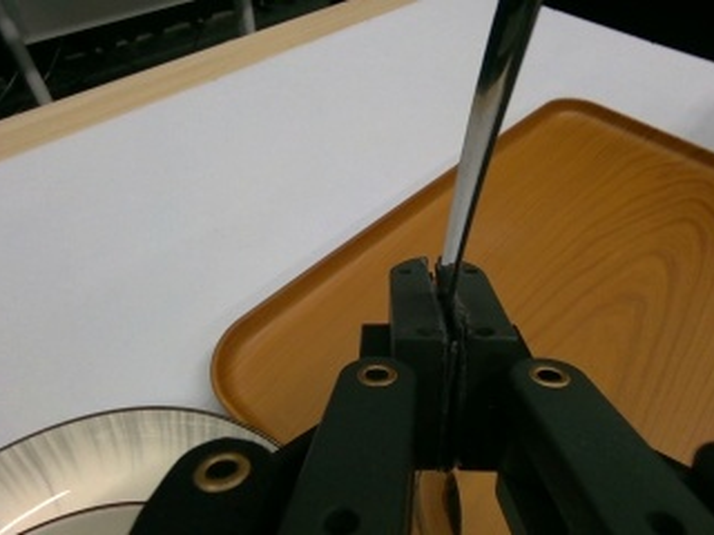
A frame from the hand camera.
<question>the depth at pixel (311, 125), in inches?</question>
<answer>15.7</answer>
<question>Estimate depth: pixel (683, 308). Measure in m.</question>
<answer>0.267</answer>
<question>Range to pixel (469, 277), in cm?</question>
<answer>10.1</answer>
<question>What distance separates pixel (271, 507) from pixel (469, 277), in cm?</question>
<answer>6.3</answer>
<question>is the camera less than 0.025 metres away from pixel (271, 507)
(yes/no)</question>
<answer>no</answer>
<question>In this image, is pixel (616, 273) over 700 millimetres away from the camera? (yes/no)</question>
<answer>no</answer>
